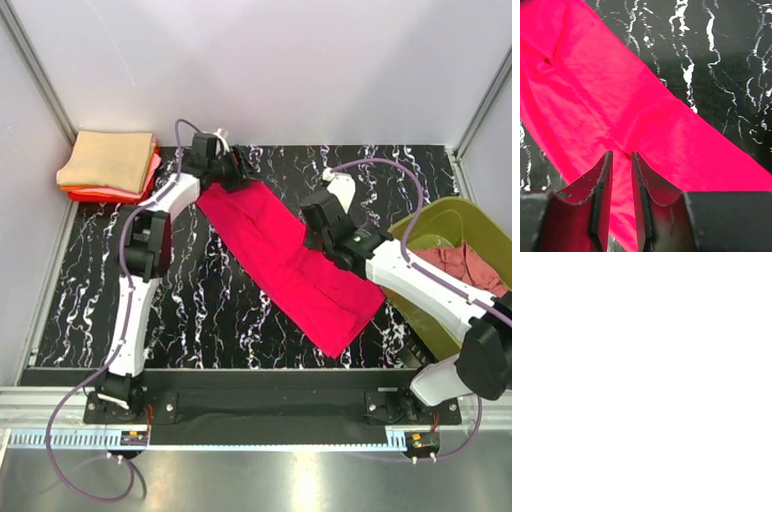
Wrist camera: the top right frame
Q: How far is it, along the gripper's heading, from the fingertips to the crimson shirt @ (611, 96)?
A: Approx. 164mm.
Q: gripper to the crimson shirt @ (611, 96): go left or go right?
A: Left.
